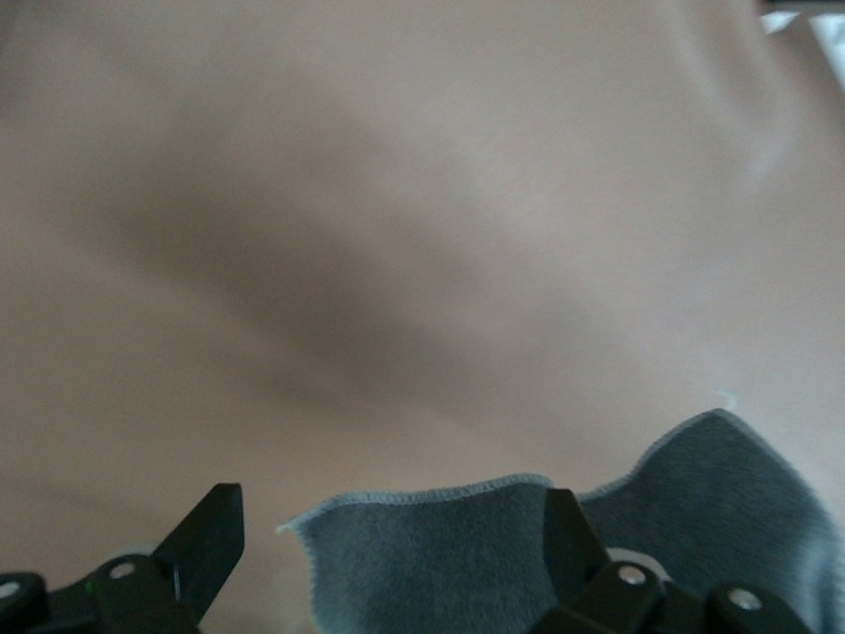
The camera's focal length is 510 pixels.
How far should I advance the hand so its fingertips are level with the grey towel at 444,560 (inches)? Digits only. 0.4
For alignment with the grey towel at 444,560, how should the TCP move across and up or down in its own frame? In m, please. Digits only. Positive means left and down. (-0.016, 0.021)
